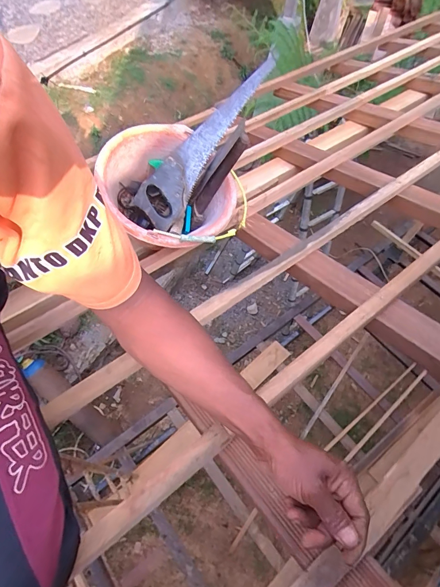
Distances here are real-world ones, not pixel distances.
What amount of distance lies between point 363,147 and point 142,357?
920mm

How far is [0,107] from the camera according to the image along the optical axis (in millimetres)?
192

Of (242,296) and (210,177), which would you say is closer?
(242,296)

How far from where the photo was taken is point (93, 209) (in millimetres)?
295

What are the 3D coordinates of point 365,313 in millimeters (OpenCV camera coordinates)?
(265, 37, 625)

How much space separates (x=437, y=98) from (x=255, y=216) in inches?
37.71

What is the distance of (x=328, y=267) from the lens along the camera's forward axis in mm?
736

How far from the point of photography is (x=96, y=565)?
1037 millimetres

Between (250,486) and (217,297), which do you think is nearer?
(250,486)

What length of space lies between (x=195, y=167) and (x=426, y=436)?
649 mm

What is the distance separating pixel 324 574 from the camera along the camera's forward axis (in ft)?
1.246

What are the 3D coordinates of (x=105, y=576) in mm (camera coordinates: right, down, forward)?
(-340, 840, 1017)

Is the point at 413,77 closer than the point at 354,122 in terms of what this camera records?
No

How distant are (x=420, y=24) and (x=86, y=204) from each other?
256.3 centimetres

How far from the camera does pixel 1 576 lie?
322 mm

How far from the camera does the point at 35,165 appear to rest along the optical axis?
22.4cm

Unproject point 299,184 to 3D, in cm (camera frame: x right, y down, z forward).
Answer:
(21.0, -28.9, 90.5)

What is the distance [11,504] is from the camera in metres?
0.339

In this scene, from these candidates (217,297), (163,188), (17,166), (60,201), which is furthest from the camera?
(163,188)

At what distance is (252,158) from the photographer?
1.087 meters

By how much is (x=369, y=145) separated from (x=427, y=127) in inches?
10.38

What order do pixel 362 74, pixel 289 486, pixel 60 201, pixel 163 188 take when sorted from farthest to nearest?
pixel 362 74 → pixel 163 188 → pixel 289 486 → pixel 60 201

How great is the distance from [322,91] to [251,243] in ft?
2.708
